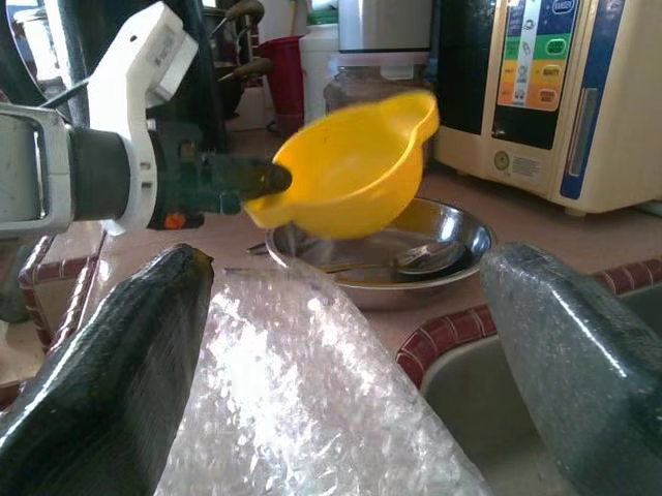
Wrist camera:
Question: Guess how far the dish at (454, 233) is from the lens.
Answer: Around 12.8 inches.

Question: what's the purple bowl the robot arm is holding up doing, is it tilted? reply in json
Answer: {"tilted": true, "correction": "the bowl held by the arm is yellow, not purple"}

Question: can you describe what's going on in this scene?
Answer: a robot arm is holding a tilted, bright-coloured plastic bowl over a shiny metal one on a kitchen counter. there's a cream and blue appliance off to the right, with containers and pans at the back. part of a sink with a red tiled edge shows in the lower right, and dark gripper fingers and some clear plastic are up close.

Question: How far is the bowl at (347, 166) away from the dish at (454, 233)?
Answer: The distance is about 4.0 inches.

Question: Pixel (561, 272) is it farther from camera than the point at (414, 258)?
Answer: no

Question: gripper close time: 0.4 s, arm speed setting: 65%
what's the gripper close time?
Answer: the gripper close time is 0.4 s.

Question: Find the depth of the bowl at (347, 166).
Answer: I'd estimate 13.4 inches.

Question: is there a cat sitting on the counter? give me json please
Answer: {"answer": "no"}

